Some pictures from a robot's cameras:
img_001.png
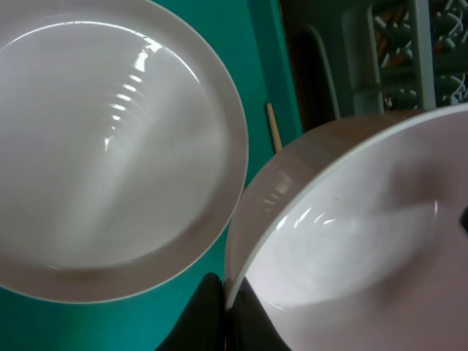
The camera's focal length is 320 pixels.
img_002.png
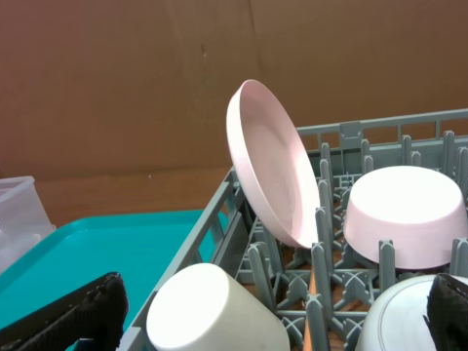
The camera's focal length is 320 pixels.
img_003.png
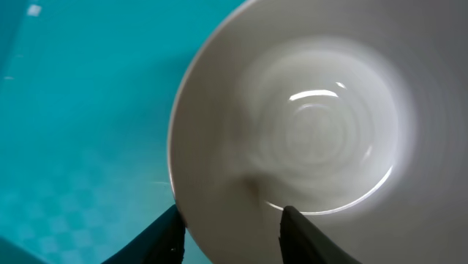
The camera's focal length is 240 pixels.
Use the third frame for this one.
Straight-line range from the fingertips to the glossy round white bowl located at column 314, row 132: 5.8 centimetres.
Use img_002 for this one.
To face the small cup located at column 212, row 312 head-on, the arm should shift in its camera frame down.
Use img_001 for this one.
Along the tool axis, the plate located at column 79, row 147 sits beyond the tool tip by 11.8 centimetres.
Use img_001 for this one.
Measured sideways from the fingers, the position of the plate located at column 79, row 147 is 9.2 centimetres to the left.
